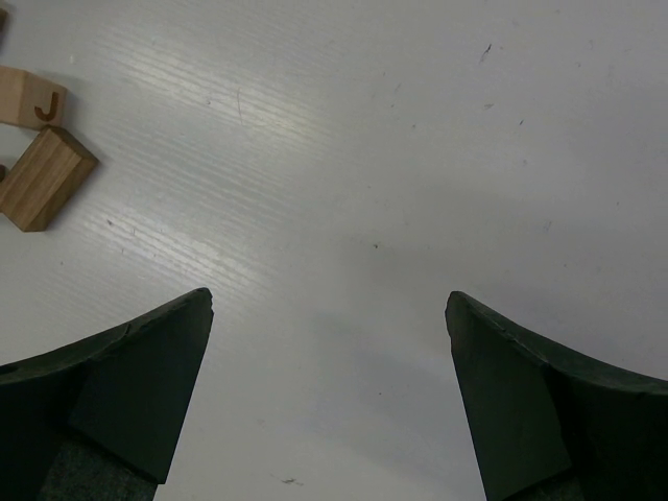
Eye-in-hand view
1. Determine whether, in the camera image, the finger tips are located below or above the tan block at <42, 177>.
below
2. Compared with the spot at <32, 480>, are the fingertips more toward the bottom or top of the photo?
top
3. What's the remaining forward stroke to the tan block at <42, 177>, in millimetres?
101 mm
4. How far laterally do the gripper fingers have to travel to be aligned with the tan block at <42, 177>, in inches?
left 6.7 in
